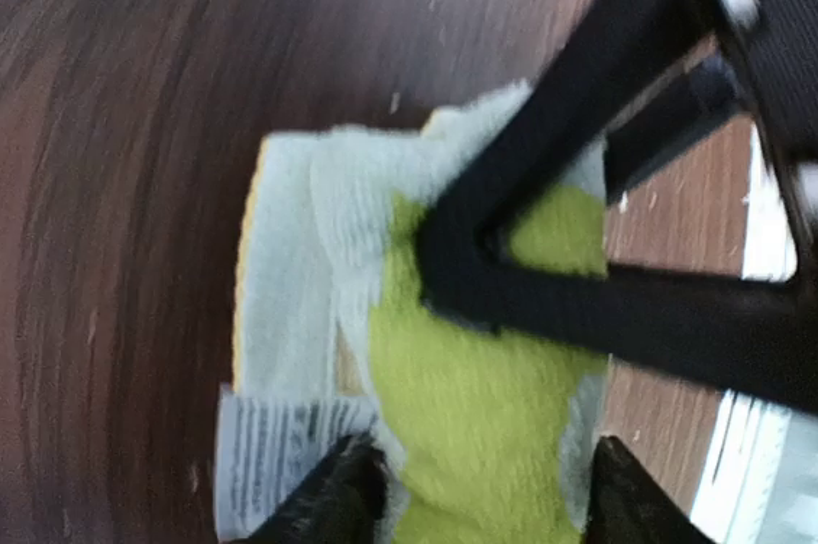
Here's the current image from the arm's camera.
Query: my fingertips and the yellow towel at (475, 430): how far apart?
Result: Approximately 2.6 cm.
